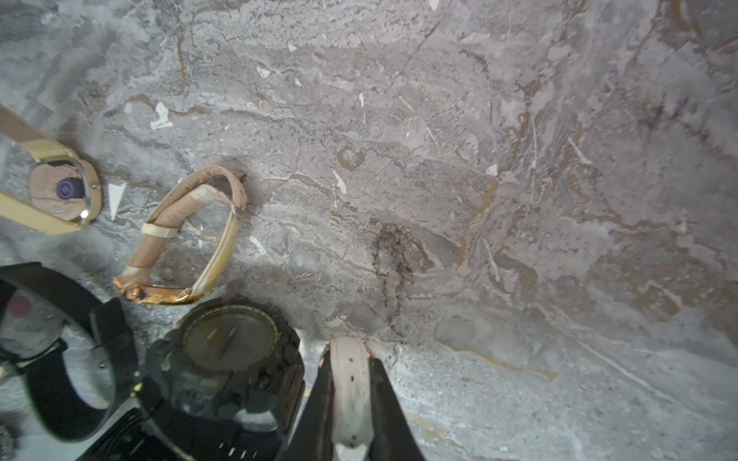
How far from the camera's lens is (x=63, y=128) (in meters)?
0.146

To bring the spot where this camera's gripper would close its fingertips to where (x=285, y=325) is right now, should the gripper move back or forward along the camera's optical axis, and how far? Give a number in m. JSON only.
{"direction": "forward", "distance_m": 0.033}

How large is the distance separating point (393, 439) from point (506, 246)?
0.113m

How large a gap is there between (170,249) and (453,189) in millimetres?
160

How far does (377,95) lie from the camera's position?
0.455 ft

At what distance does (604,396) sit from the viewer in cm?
13.9

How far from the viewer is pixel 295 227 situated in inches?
5.61

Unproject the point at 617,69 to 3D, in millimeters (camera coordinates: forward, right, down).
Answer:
(134, 137, -76)

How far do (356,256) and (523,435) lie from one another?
130mm

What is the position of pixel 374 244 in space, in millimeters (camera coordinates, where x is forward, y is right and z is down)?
(141, 11, 9)

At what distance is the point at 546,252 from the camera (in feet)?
0.452

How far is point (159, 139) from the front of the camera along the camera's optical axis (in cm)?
14.4

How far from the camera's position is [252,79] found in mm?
141

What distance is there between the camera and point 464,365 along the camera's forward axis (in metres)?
0.141

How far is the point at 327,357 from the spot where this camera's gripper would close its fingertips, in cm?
1.3

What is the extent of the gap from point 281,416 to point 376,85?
0.153 m

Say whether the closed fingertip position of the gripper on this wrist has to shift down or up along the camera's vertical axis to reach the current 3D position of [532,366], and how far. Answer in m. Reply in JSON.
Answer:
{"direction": "down", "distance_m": 0.020}

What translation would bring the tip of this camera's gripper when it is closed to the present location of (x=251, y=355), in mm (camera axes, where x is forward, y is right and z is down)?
(15, -45, 1)

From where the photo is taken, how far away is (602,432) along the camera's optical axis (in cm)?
14.0

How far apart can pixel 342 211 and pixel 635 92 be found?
0.537 feet

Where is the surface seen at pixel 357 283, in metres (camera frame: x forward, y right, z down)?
(0.142, 0.002, 0.029)

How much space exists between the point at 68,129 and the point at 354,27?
6.68 inches
